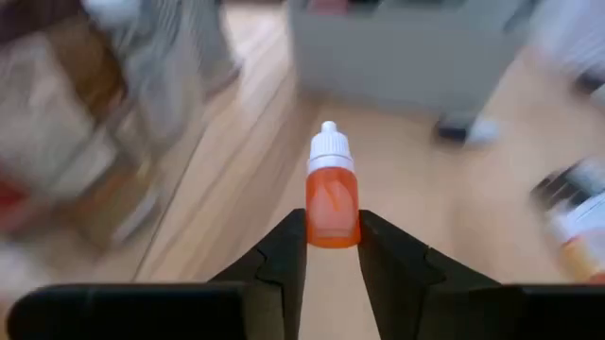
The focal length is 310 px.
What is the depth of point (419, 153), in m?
0.238
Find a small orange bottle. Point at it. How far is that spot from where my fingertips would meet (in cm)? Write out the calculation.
Where the fingertips would meet: pixel (333, 226), depth ≈ 11.0 cm
Small orange bottle: pixel (331, 193), depth ≈ 9.4 cm
Forward = object depth − fingertip depth = 9.4 − 11.0 = -1.6 cm
Right of the fingertips ≈ -0.2 cm
Down from the fingertips ≈ -1.3 cm
Straight-line distance = √(forward² + right² + down²) = √((-1.6)² + (-0.2)² + (-1.3)²) = 2.1 cm
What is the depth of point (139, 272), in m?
0.167
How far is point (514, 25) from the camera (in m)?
0.216
